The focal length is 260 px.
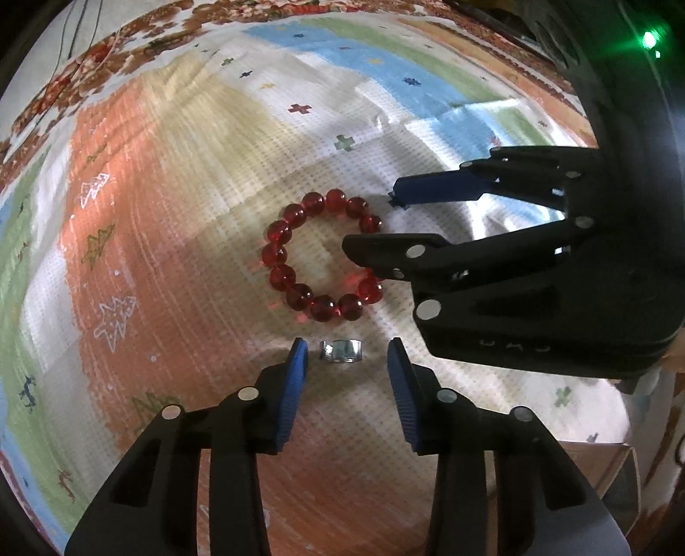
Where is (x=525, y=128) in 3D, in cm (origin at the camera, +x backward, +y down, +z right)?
(-23.6, -19.7, 22.7)

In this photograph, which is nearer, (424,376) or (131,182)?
(424,376)

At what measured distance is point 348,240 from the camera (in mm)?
122

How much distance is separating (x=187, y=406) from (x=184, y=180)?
14.4 cm

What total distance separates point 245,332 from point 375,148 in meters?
0.147

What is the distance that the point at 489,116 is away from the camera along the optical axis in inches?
8.77

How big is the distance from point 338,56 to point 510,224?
274mm

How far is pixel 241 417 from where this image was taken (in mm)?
66

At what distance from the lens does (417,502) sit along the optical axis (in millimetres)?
97

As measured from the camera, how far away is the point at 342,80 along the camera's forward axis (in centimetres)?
20.1

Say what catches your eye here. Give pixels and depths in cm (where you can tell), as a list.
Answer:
- red bead bracelet (319, 256)
- small silver ring (341, 350)
- striped bedspread (180, 180): 14.7 cm

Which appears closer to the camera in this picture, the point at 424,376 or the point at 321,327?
the point at 424,376

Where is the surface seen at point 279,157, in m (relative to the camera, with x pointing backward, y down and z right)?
(-0.158, -0.084, -0.045)

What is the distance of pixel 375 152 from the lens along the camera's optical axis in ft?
0.551

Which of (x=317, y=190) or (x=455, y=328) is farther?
(x=317, y=190)

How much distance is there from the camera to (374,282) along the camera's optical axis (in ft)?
0.438

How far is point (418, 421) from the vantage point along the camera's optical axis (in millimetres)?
68

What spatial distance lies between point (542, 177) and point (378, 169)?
4.09 inches
